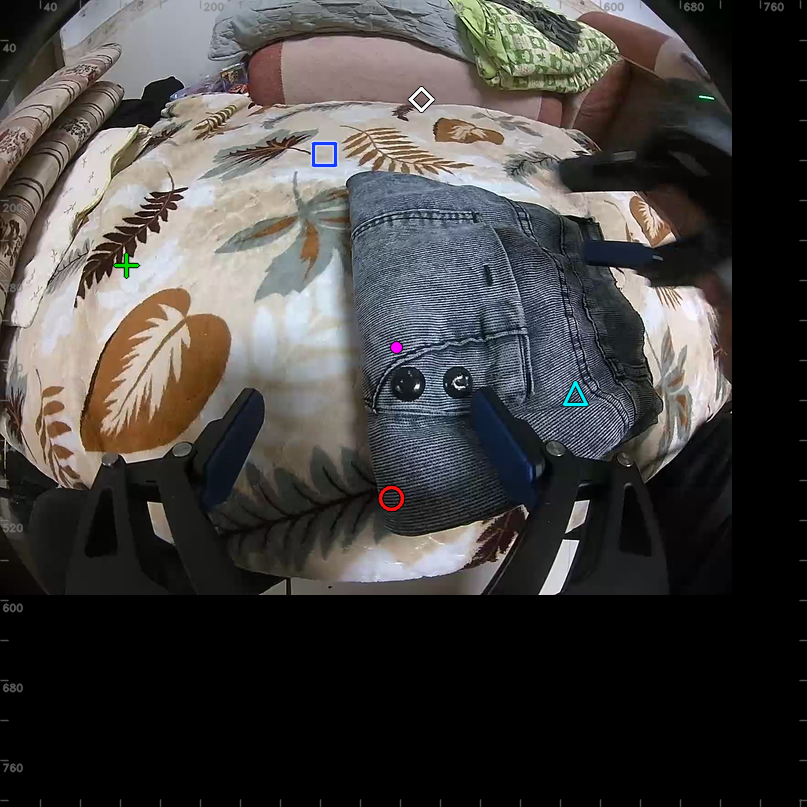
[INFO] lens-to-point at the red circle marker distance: 96 millimeters.
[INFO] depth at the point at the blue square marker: 292 millimeters.
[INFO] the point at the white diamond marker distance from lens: 483 millimeters.
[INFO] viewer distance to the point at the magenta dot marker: 120 millimeters.
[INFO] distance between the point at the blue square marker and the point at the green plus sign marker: 249 millimeters.
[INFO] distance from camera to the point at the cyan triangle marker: 104 millimeters.
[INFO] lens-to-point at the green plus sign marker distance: 193 millimeters.
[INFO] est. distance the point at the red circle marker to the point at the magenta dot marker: 65 millimeters.
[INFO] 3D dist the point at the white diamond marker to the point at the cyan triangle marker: 642 millimeters.
